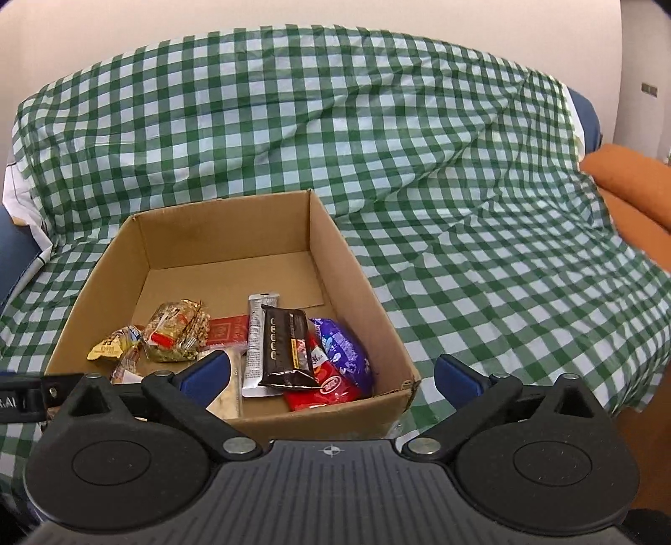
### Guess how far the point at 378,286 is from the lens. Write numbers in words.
forty-seven centimetres

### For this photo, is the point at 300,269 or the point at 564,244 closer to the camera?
the point at 300,269

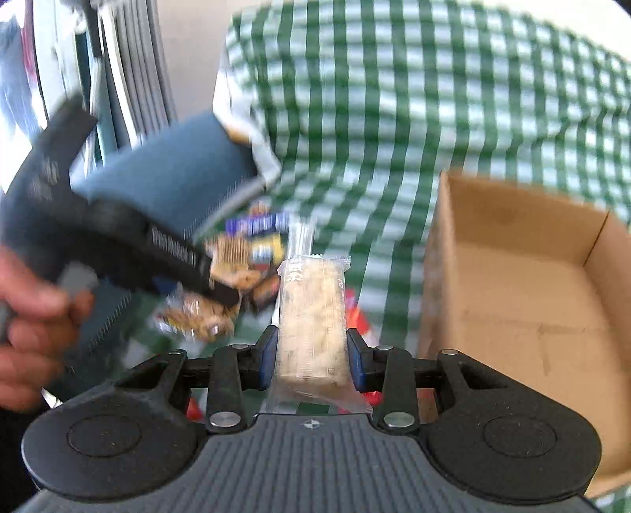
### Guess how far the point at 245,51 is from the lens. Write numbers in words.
forty-nine centimetres

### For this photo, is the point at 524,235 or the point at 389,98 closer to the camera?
the point at 524,235

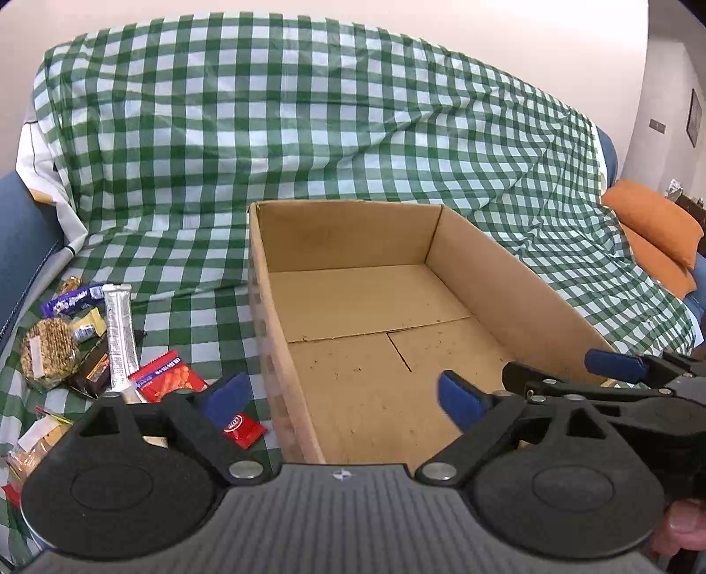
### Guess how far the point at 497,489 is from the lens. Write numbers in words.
five centimetres

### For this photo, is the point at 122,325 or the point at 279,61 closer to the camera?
the point at 122,325

